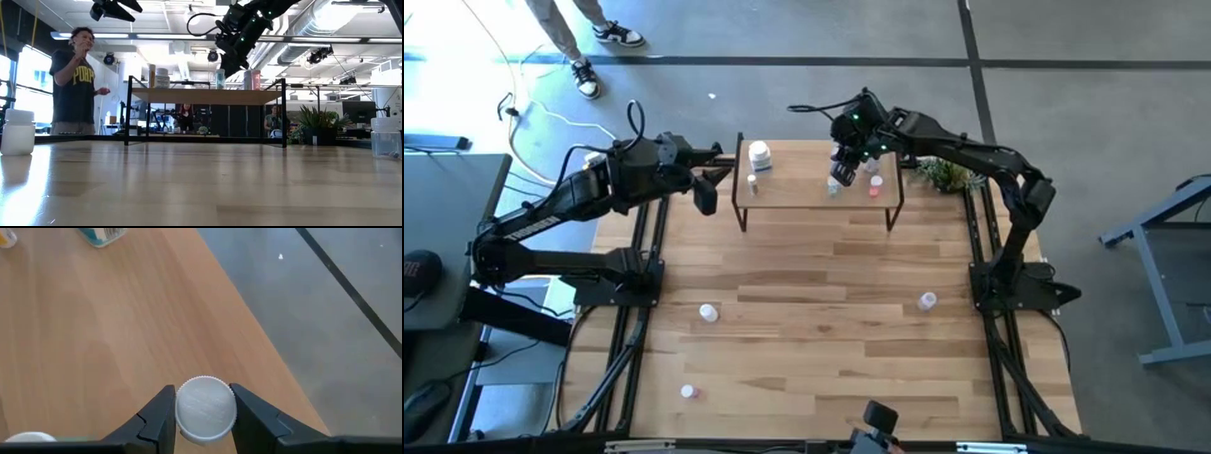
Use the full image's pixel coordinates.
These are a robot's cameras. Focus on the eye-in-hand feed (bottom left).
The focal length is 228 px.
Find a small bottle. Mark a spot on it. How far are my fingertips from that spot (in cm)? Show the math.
Where the fingertips would meet: at (203, 393), depth ≈ 10.9 cm
Small bottle: at (205, 408), depth ≈ 9.2 cm
Forward = object depth - fingertip depth = 9.2 - 10.9 = -1.7 cm
Right of the fingertips ≈ -0.1 cm
Down from the fingertips ≈ 0.3 cm
Total distance = √(forward² + right² + down²) = √((-1.7)² + (-0.1)² + 0.3²) = 1.7 cm
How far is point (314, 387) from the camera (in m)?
1.173
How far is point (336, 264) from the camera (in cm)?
145.4
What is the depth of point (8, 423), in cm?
14.7
